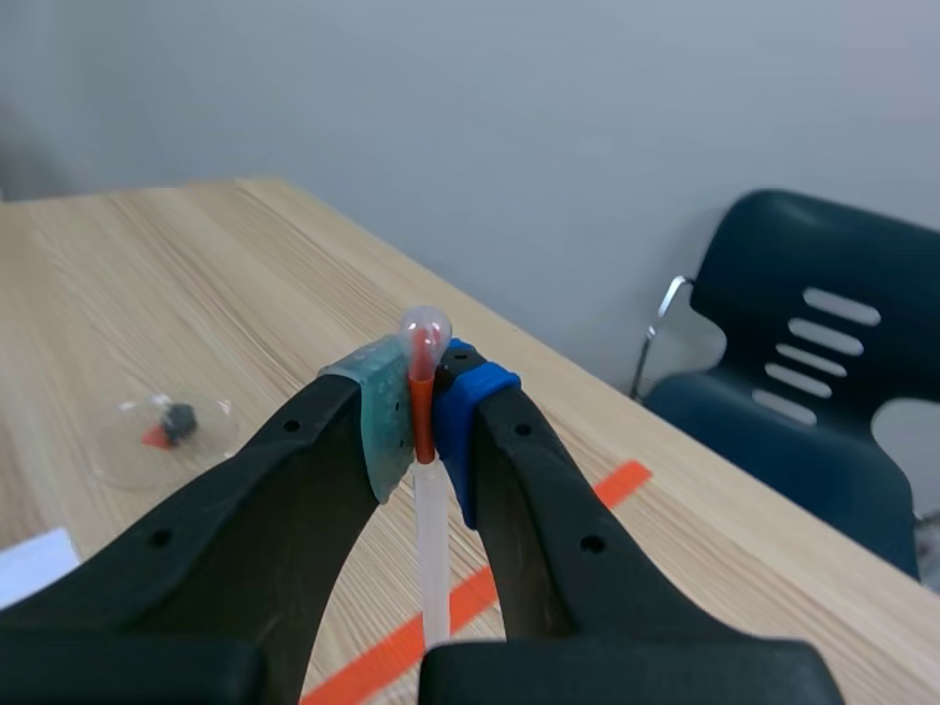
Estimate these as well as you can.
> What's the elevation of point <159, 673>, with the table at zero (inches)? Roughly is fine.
Roughly 9 inches
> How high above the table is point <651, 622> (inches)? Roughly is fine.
Roughly 9 inches
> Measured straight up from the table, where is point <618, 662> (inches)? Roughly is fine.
Roughly 10 inches
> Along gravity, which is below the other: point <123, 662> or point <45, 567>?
Point <45, 567>
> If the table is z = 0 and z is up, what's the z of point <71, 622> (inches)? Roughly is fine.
Roughly 9 inches
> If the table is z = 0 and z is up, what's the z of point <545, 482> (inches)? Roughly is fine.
Roughly 9 inches
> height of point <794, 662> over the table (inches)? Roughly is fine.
Roughly 10 inches
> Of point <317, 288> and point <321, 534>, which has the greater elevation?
Point <321, 534>
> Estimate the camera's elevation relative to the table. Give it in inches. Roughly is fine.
Roughly 11 inches
